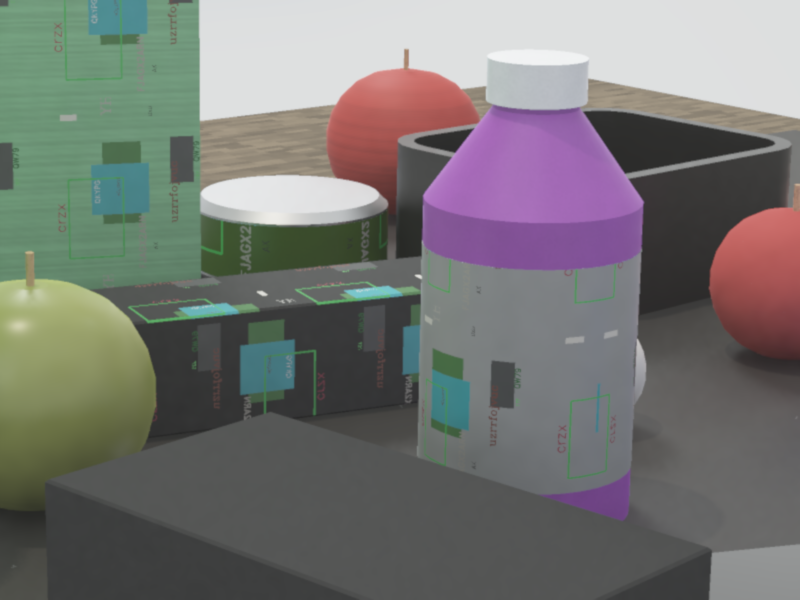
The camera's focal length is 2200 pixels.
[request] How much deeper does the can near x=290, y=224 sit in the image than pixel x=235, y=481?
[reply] 33.1 centimetres
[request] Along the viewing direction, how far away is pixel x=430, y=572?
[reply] 52.4 centimetres
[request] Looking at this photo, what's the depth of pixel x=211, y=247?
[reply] 93.2 centimetres
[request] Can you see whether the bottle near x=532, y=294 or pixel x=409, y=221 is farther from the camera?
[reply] pixel x=409, y=221
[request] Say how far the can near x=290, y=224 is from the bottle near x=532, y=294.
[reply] 29.5 centimetres
